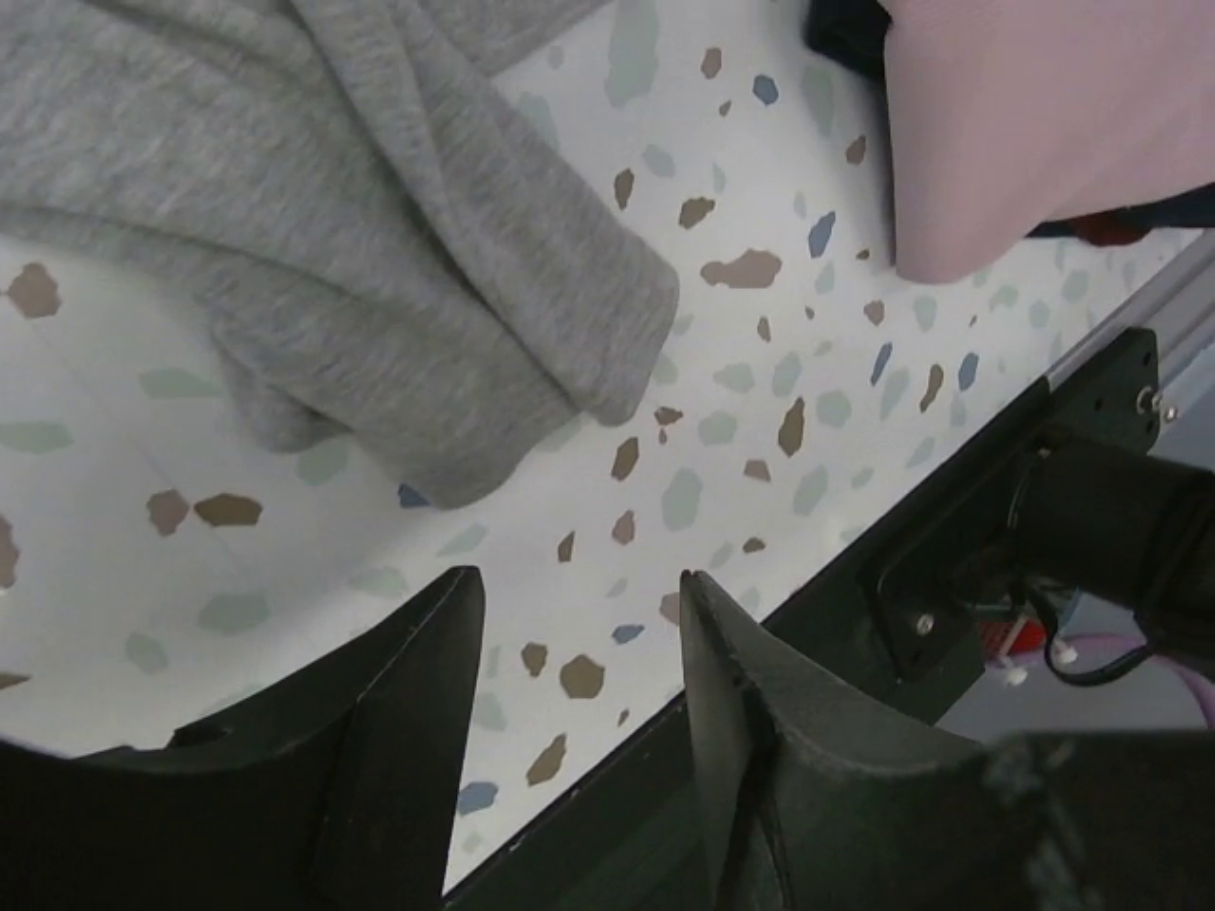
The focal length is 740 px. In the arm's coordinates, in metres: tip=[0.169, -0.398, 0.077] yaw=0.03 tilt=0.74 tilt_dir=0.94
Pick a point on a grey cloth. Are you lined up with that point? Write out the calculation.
Grey cloth: at (411, 279)
Going straight down, the gripper lands at: (477, 500)
Error right in the image ≈ -0.019 m
Error up in the image ≈ 0.059 m
Image right, in the arm's axes = (cos(yaw), sin(yaw)) = (cos(0.03), sin(0.03)) = (1.000, 0.030)
Image up, in the arm's axes = (-sin(yaw), cos(yaw)) = (-0.030, 1.000)
Move = error right · image right + error up · image up = -0.019 · (1.000, 0.030) + 0.059 · (-0.030, 1.000) = (-0.021, 0.058) m
New position = tip + move = (0.169, -0.398) + (-0.021, 0.058) = (0.148, -0.340) m
Length of the move = √((-0.021)² + 0.058²) = 0.062 m
Lined up (within 0.02 m)? 0.062 ≥ 0.02, so no
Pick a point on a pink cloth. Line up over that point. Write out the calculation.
Pink cloth: at (1039, 112)
Going straight down, the gripper lands at: (477, 500)
Error right in the image ≈ 0.163 m
Error up in the image ≈ 0.106 m
Image right, in the arm's axes = (cos(yaw), sin(yaw)) = (cos(0.03), sin(0.03)) = (1.000, 0.030)
Image up, in the arm's axes = (-sin(yaw), cos(yaw)) = (-0.030, 1.000)
Move = error right · image right + error up · image up = 0.163 · (1.000, 0.030) + 0.106 · (-0.030, 1.000) = (0.160, 0.111) m
New position = tip + move = (0.169, -0.398) + (0.160, 0.111) = (0.329, -0.287) m
Length of the move = √(0.160² + 0.111²) = 0.195 m
Lined up already (within 0.02 m)? 0.195 ≥ 0.02, so no
